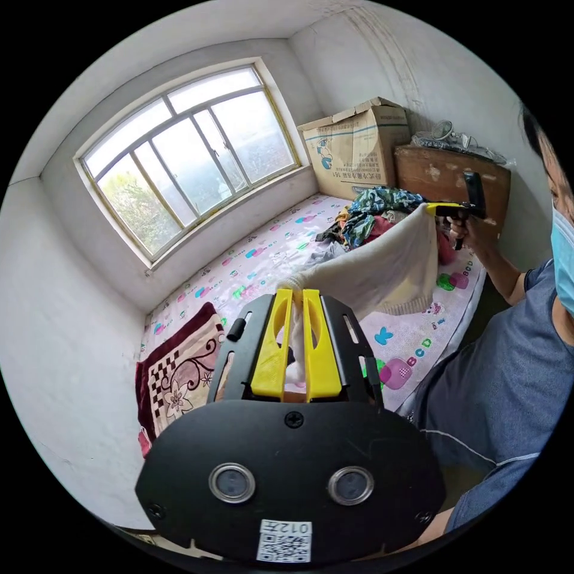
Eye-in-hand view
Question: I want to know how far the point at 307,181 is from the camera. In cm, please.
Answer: 222.6 centimetres

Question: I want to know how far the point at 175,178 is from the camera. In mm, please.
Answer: 1577 millimetres

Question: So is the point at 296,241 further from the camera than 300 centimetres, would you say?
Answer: No

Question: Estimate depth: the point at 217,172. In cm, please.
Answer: 180.0 centimetres

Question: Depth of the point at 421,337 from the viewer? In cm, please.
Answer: 66.8 centimetres

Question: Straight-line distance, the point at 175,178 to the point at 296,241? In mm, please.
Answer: 1731 millimetres

